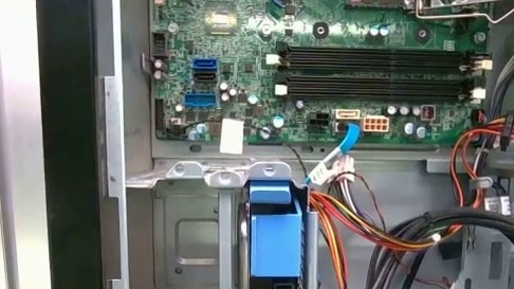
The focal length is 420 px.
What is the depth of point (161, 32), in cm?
29.3
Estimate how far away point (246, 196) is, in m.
0.177
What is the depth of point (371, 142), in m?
0.315
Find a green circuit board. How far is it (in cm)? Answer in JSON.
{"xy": [216, 10], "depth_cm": 29.8}
